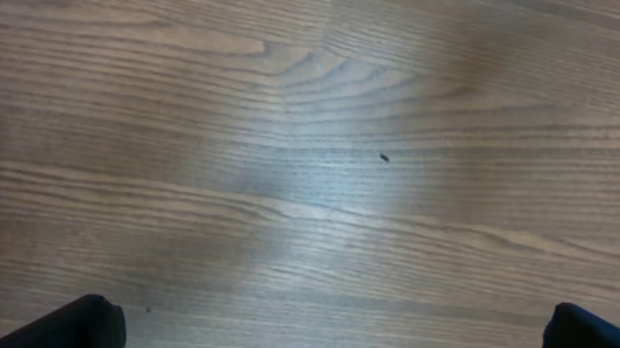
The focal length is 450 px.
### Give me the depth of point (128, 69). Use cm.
approx. 34.1 cm

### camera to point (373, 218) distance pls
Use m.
approx. 0.370 m

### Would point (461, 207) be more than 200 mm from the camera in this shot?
yes

